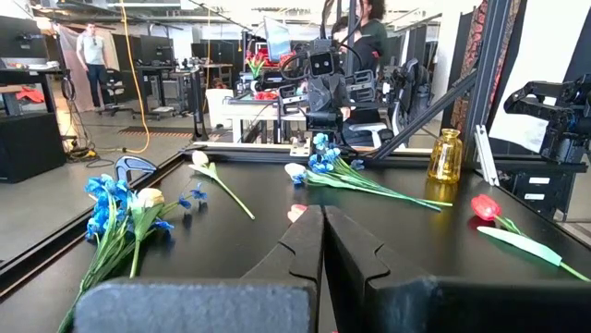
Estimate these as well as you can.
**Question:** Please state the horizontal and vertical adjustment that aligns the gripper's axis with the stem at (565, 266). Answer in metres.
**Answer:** 0.327 to the right, then 0.188 down

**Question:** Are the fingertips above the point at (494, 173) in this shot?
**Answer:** no

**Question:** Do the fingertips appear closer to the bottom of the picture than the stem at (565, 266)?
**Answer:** no

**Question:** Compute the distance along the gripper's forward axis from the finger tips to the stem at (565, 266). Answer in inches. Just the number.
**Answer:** 8.4

